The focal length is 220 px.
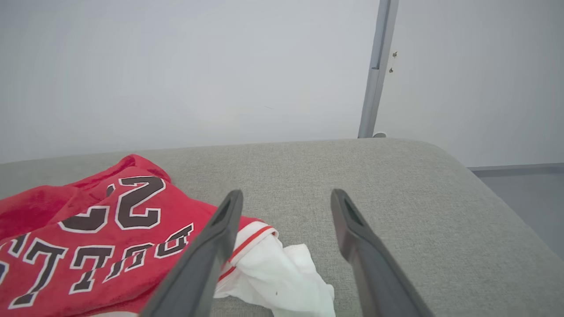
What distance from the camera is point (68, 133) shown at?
0.57 metres

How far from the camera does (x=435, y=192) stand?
0.31 m

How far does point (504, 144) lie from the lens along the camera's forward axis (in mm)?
721

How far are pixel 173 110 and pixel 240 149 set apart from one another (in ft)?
0.83

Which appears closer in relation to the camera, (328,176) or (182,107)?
(328,176)

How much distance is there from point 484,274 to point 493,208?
11.8cm

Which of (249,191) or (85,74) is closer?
(249,191)

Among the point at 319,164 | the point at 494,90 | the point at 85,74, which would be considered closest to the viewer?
the point at 319,164

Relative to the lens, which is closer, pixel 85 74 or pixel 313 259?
pixel 313 259

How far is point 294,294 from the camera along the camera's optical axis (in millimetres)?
176

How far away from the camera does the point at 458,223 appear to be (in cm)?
26.1

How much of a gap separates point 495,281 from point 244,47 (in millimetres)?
542

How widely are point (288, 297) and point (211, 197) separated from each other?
17.5 centimetres

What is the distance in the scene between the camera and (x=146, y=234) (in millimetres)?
224

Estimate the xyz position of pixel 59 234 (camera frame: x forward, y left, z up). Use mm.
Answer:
(191, 200, -70)

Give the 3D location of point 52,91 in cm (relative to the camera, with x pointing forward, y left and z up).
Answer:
(51.0, 55.2, 15.9)

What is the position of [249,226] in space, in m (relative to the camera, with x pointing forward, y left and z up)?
(0.199, 0.029, -0.063)

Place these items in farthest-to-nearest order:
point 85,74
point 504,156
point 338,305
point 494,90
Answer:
point 504,156 → point 494,90 → point 85,74 → point 338,305

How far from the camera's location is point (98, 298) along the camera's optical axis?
0.517 feet

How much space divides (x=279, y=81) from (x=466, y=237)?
450 mm

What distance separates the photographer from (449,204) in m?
0.29

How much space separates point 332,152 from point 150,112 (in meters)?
0.46

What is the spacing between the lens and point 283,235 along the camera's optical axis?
25.1cm
